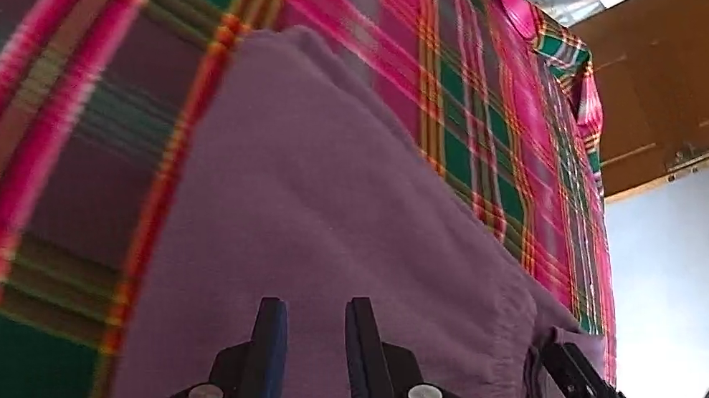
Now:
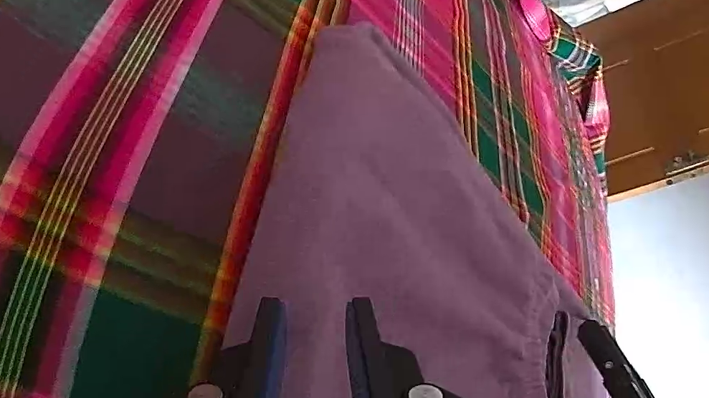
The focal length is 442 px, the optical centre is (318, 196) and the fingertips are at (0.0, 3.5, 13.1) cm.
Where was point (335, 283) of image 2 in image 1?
[246, 302]
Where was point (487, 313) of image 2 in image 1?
[440, 334]
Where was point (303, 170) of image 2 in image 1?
[212, 186]
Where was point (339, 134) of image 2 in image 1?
[255, 146]
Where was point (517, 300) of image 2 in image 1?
[479, 316]
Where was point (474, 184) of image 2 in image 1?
[422, 191]
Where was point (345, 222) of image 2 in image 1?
[260, 238]
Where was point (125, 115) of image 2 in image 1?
[27, 138]
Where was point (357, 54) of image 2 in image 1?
[281, 61]
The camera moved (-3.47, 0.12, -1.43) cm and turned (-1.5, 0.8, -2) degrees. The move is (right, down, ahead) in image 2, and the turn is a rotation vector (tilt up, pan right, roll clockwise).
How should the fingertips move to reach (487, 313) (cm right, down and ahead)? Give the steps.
In image 1: (440, 334)
Lens distortion: too large to triangulate
Depth by eye ≈ 20.4 cm
Right of the camera ≈ 8.5 cm
Down from the camera ≈ 5.9 cm
Offset = (right, down, depth) - fingertips = (8.5, 5.9, 20.4) - (0.0, 3.5, 13.1) = (8.5, 2.4, 7.3) cm
Between the fingers? no
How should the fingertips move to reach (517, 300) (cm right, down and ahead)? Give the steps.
In image 1: (479, 316)
Lens distortion: too large to triangulate
Depth by eye ≈ 22.6 cm
Right of the camera ≈ 11.2 cm
Down from the camera ≈ 5.9 cm
Offset = (right, down, depth) - fingertips = (11.2, 5.9, 22.6) - (0.0, 3.5, 13.1) = (11.2, 2.4, 9.5) cm
Between the fingers? no
